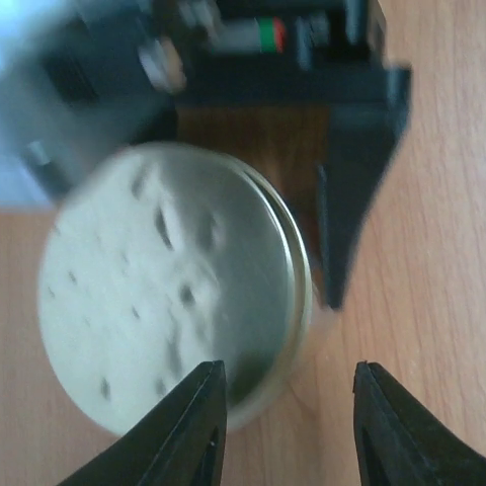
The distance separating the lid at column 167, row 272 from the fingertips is 5 cm.
